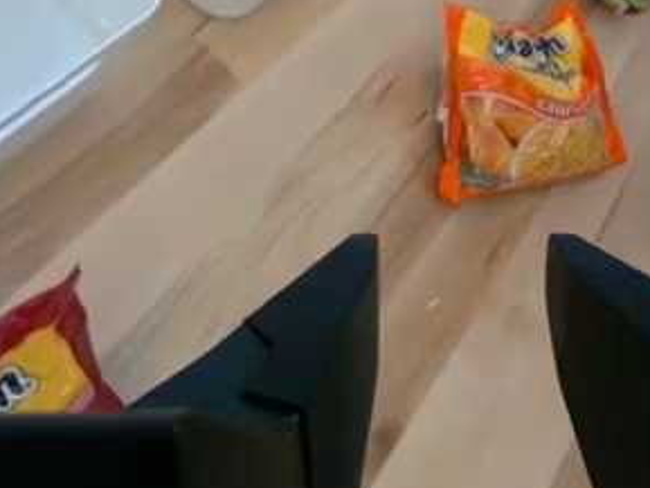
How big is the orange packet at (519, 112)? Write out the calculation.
Physical size ≈ 9.9 cm
Edges: (500, 24), (535, 184)
Apparent size = √((535 − 500)² + (184 − 24)²) = 164 px
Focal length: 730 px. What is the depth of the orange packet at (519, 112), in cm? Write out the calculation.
Distance = focal length × physical size ÷ apparent size = 730 × 9.9 ÷ 164 = 44.1 cm
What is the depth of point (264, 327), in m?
0.07
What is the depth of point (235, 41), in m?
0.39
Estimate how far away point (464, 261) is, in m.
0.41
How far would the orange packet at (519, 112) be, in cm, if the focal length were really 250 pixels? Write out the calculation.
Distance = focal length × physical size ÷ apparent size = 250 × 9.9 ÷ 164 = 15.1 cm
